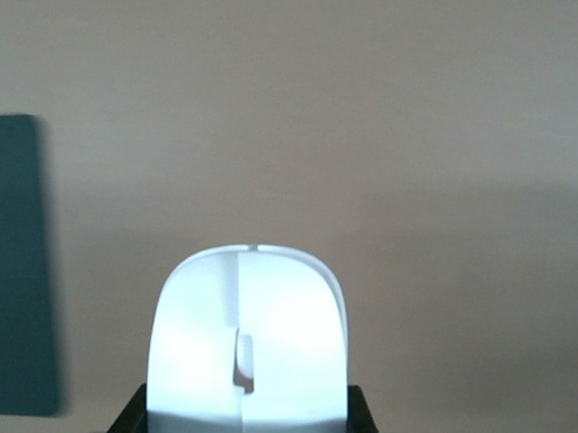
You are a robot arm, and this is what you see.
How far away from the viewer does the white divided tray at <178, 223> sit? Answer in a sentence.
There isn't a white divided tray in this view.
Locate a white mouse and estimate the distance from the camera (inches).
<249, 350>, 5.0 inches
